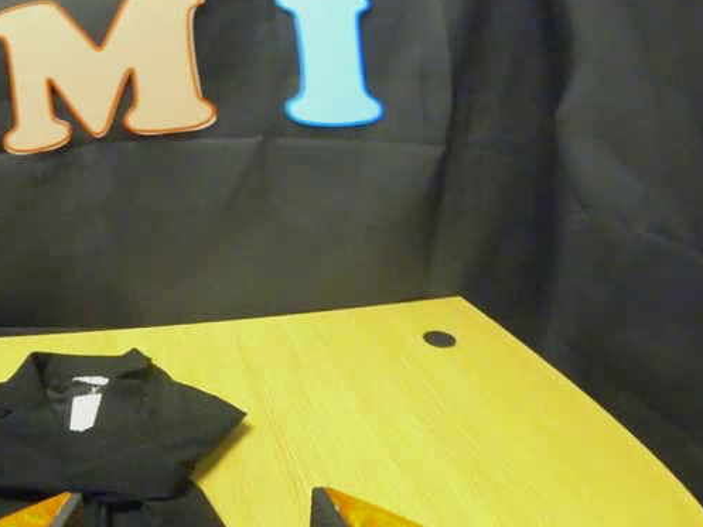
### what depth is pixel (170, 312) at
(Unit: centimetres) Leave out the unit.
73.9

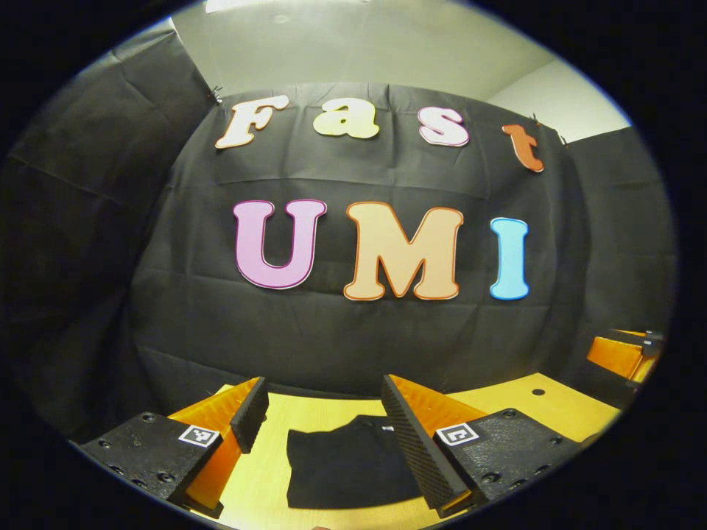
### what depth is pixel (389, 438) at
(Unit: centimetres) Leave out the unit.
35.0

